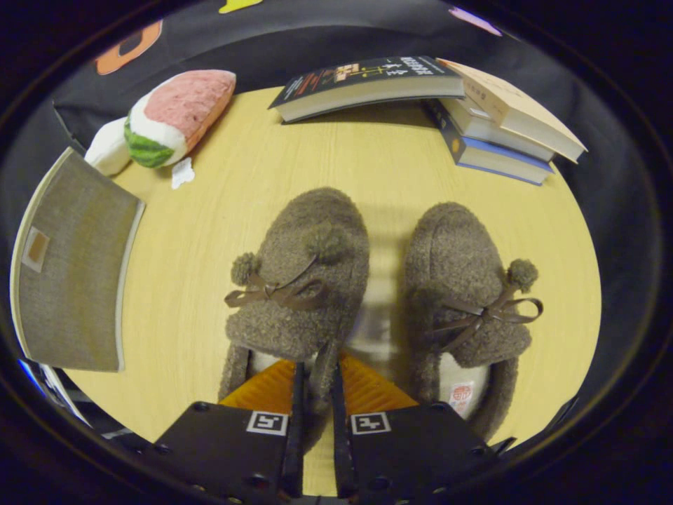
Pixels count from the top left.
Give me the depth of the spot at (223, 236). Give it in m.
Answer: About 0.199 m
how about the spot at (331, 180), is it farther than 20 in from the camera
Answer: No
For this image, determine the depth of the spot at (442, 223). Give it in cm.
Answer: About 13.3 cm
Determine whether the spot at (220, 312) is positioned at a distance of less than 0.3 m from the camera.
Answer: Yes
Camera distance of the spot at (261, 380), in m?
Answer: About 0.093 m
